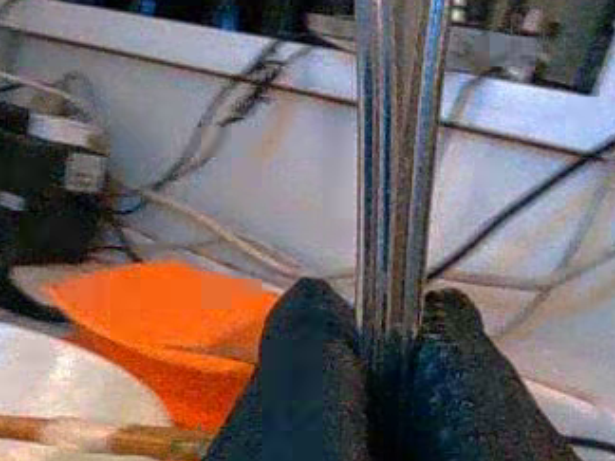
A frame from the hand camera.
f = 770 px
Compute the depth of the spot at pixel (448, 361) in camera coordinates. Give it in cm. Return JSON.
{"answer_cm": 8}
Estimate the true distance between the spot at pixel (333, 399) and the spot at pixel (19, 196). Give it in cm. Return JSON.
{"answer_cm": 62}
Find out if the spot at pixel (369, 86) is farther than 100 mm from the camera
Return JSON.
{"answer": false}
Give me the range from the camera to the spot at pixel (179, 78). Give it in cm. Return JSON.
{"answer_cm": 71}
